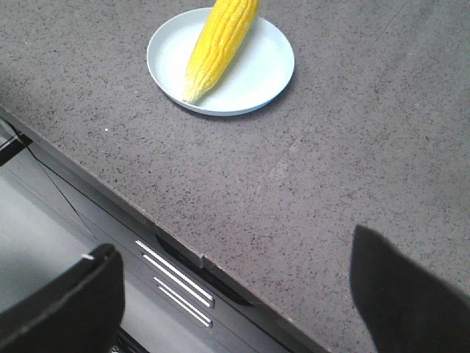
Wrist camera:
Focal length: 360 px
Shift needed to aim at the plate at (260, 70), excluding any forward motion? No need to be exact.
0.03 m right, 0.03 m up.
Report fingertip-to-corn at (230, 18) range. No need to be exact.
0.38 m.
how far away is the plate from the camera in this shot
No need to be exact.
0.47 m.
